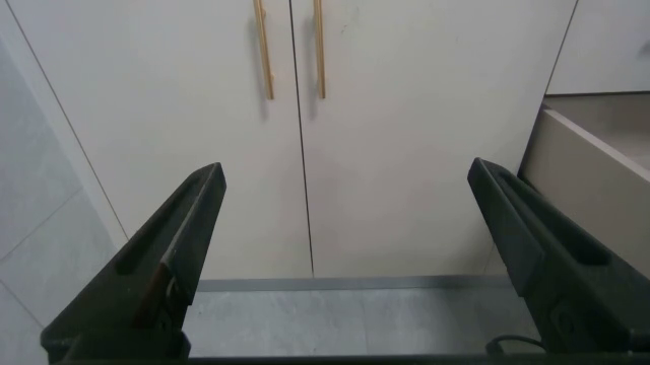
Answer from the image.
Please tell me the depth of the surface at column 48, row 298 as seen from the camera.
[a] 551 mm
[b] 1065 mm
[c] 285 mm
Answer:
a
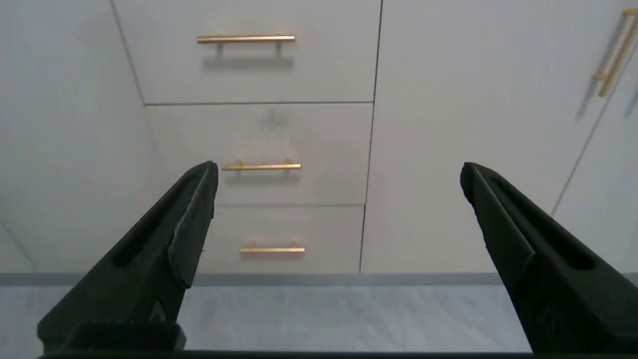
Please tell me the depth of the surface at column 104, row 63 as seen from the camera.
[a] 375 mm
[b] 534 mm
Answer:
b
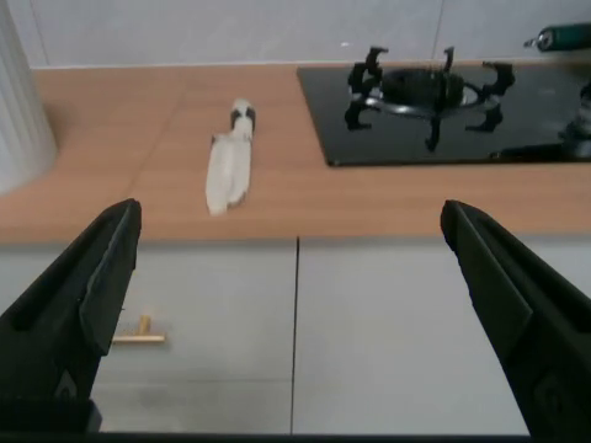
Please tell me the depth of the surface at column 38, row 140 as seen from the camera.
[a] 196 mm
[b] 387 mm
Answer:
b
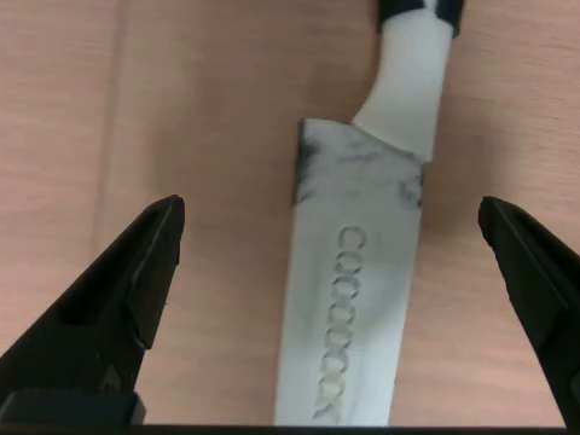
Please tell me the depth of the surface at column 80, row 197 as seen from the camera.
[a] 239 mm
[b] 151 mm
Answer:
b
